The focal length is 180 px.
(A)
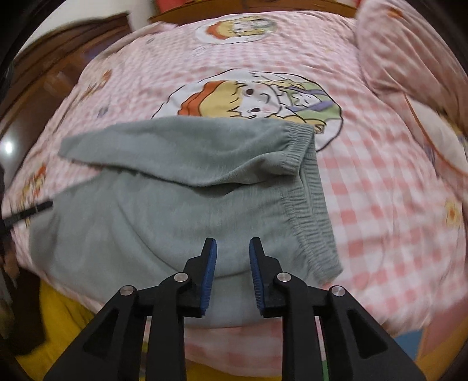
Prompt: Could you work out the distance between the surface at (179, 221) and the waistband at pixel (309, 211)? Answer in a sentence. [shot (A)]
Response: A straight line from the surface at (179, 221) to the waistband at pixel (309, 211) would be 0.123 m long.

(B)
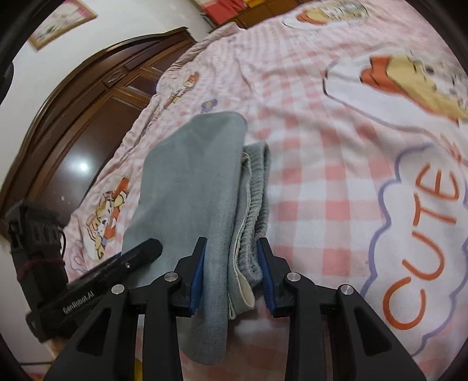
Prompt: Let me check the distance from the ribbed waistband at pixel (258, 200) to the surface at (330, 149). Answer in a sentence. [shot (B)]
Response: Measured in 3D, the distance from the ribbed waistband at pixel (258, 200) to the surface at (330, 149) is 0.074 m.

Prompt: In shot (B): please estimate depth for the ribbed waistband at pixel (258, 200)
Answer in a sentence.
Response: The range from the camera to the ribbed waistband at pixel (258, 200) is 0.134 m.

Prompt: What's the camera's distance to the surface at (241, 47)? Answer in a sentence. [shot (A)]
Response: From where the picture was taken, the surface at (241, 47) is about 0.435 m away.

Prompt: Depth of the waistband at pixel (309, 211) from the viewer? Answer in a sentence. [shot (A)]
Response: In camera coordinates, the waistband at pixel (309, 211) has a depth of 0.152 m.

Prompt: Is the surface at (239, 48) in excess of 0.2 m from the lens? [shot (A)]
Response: Yep

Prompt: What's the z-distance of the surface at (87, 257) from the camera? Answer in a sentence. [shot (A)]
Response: The surface at (87, 257) lies at roughly 0.173 m from the camera.

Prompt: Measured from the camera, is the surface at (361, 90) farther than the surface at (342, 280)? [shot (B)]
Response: Yep

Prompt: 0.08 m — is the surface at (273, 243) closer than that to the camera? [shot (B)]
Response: Nope

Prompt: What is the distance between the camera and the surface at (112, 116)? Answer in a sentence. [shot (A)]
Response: Relative to the camera, the surface at (112, 116) sits at a depth of 0.364 m.

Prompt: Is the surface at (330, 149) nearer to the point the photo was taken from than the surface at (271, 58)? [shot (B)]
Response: Yep

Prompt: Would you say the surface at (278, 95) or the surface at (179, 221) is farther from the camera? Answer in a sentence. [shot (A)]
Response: Comparing how far the surface at (278, 95) and the surface at (179, 221) are from the camera, the farther is the surface at (278, 95).

